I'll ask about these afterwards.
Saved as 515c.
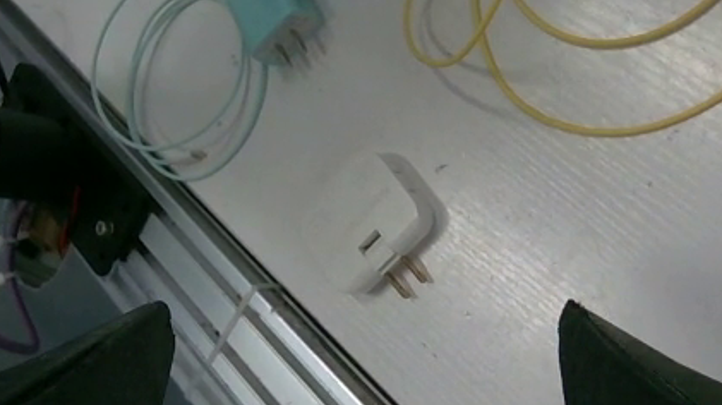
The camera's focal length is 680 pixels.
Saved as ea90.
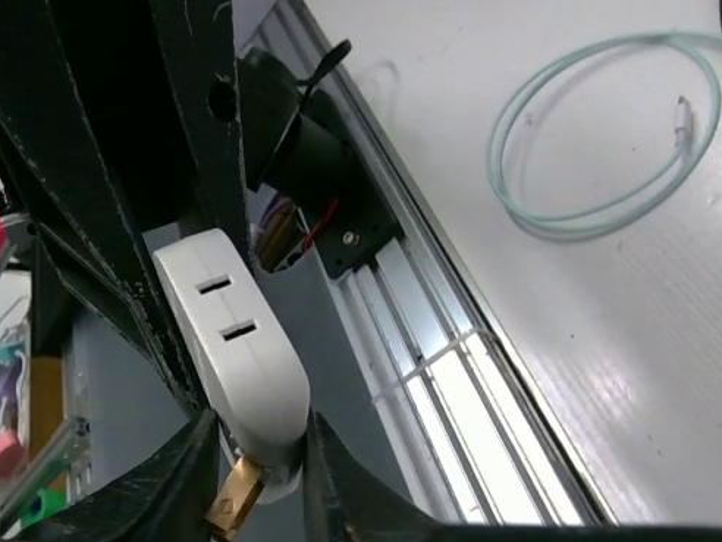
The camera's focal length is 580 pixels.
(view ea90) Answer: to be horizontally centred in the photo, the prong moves right.
